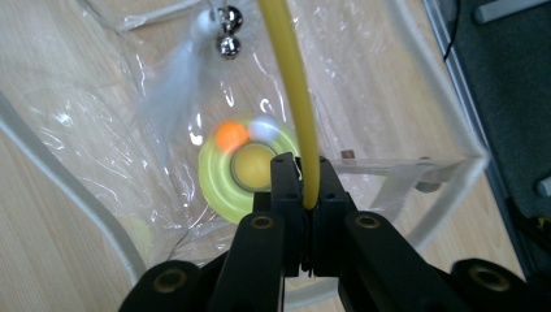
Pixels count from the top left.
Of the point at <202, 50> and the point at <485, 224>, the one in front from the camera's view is the point at <202, 50>.
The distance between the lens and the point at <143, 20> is 12.2 inches.
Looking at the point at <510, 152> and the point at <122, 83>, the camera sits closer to the point at <122, 83>.
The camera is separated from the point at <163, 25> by 12.4 inches.
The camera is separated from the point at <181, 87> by 12.6 inches.
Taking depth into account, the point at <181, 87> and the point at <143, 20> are 3.3 inches apart.
